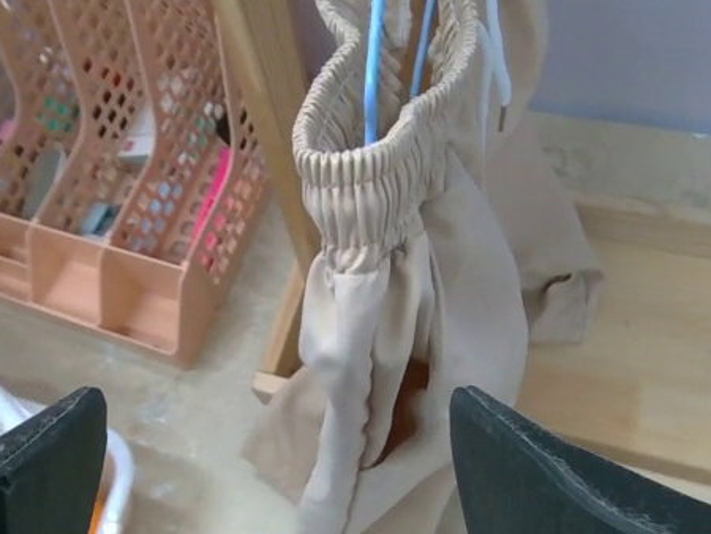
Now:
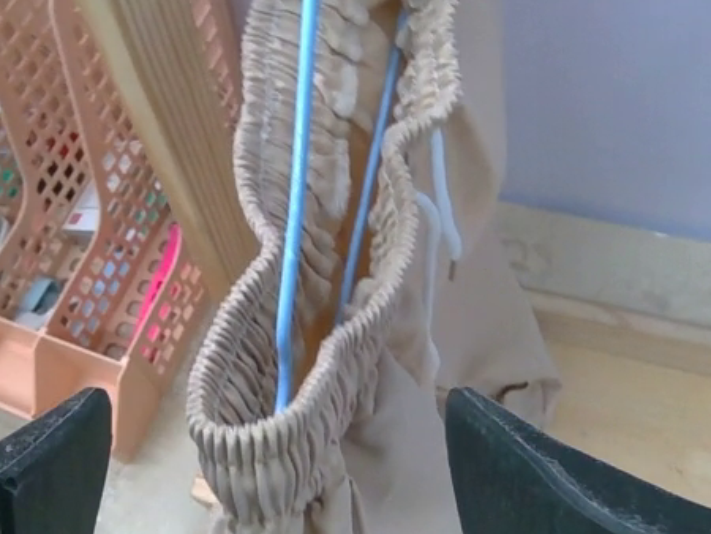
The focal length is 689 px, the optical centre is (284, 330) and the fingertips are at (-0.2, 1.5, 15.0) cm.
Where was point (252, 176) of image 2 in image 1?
out of view
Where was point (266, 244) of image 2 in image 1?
[347, 39]
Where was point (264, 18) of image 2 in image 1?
out of view
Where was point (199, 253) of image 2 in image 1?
[262, 128]
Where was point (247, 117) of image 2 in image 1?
out of view
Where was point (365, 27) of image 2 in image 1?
out of view
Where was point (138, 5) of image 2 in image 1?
out of view
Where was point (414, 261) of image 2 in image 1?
[473, 67]
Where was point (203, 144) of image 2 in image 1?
[266, 7]
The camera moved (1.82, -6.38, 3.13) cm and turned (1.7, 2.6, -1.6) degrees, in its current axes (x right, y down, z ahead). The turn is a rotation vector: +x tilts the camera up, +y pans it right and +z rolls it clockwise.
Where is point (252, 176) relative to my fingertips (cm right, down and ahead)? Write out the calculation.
In image 1: out of view, so can't triangulate
Estimated depth ≈ 21.5 cm
Right of the camera = (x − centre x) × depth ÷ focal length = (252 − 284) × 21.5 ÷ 689 = -1.0 cm
Down from the camera = (y − centre y) × depth ÷ focal length = (176 − 330) × 21.5 ÷ 689 = -4.8 cm
From the fingertips = (right, down, depth) − fingertips = (-1.0, -4.8, 21.5) − (-0.2, 1.5, 15.0) = (-0.8, -6.3, 6.5) cm
Would closing now pinch that exact spot? no
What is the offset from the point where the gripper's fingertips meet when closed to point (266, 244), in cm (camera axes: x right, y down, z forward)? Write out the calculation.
In image 1: (347, 39)
Lens distortion: small
Corrected for the turn = (347, 39) rotated by (-1.7, -2.6, 1.6) degrees = (323, 65)
Parallax in y = 65 − 244 = -179 px
Pixels from centre = 65 − 330 = -265 px
Depth = (focal length × move down − pixels from centre × move ahead) ÷ parallax = (689 × (-6.38) − (-265) × 3.13) ÷ (-179) = (-4395.82 − (-829.45)) ÷ (-179) = -3566.37 ÷ (-179) = 19.9 cm
Right of the camera = (x − centre x) × depth ÷ focal length = (266 − 284) × 19.9 ÷ 689 = -0.5 cm
Down from the camera = (y − centre y) × depth ÷ focal length = (244 − 330) × 19.9 ÷ 689 = -2.5 cm
From the fingertips = (right, down, depth) − fingertips = (-0.5, -2.5, 19.9) − (-0.2, 1.5, 15.0) = (-0.3, -4.0, 4.9) cm
Would closing now pinch that exact spot? no
